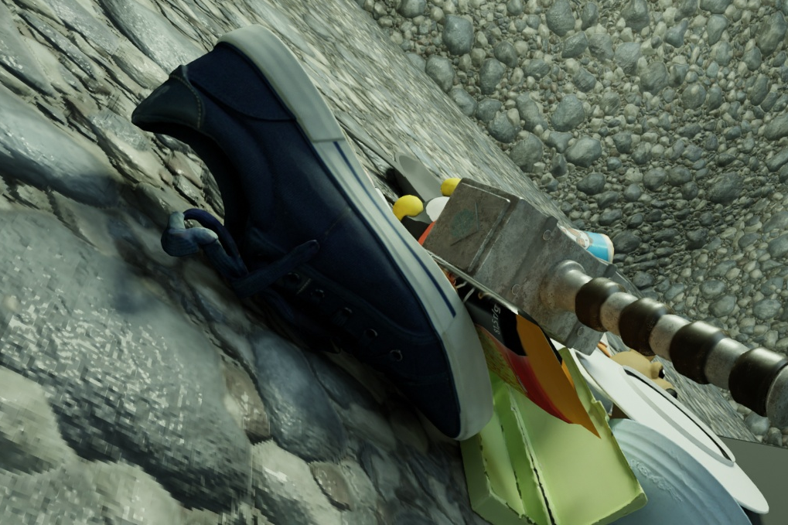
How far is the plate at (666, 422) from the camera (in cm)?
63.2
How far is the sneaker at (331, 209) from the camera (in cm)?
42.9
